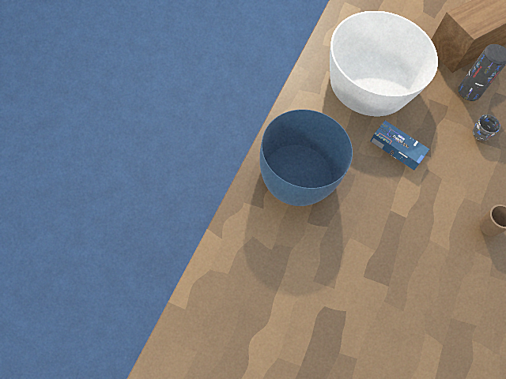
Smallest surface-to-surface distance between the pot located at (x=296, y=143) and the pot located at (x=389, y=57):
4.0 inches
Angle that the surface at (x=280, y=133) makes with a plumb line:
8°
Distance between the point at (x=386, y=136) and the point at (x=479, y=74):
9.6 inches
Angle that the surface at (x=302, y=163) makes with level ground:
0°
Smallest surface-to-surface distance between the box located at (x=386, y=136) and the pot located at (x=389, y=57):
0.8 inches
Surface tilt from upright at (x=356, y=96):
12°
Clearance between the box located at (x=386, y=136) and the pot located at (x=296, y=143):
4.0 inches
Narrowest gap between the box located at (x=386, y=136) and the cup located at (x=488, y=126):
5.0 inches
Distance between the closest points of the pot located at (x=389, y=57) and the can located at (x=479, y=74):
3.4 inches
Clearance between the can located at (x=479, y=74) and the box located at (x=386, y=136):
7.5 inches
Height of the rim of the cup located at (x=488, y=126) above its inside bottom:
1.4 inches
